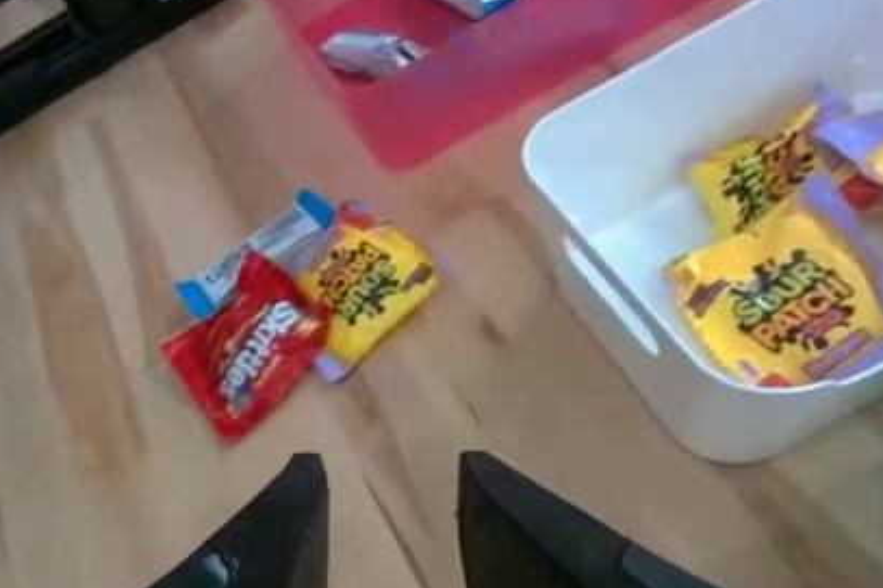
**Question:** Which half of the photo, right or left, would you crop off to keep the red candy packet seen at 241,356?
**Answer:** Right

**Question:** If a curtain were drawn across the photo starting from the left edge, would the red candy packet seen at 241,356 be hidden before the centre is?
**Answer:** Yes

